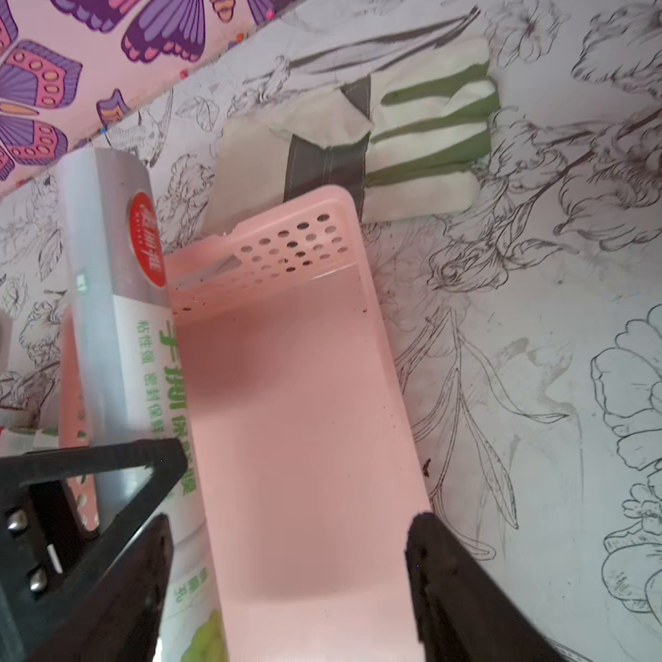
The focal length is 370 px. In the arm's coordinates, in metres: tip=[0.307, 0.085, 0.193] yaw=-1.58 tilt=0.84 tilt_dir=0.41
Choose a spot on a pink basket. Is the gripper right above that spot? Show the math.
Pink basket: at (314, 492)
Where the gripper would land: (400, 478)
Error right in the image ≈ -0.063 m
Error up in the image ≈ -0.013 m
Image right, in the arm's axes = (cos(yaw), sin(yaw)) = (cos(-1.58), sin(-1.58)) = (-0.009, -1.000)
Image up, in the arm's axes = (-sin(yaw), cos(yaw)) = (1.000, -0.009)
Move = error right × image right + error up × image up = -0.063 × (-0.009, -1.000) + (-0.013) × (1.000, -0.009) = (-0.012, 0.063) m
New position = tip + move = (0.307, 0.085) + (-0.012, 0.063) = (0.295, 0.148) m
Length of the move = √((-0.012)² + 0.063²) = 0.064 m
Lined up (within 0.02 m)? 0.064 ≥ 0.02, so no
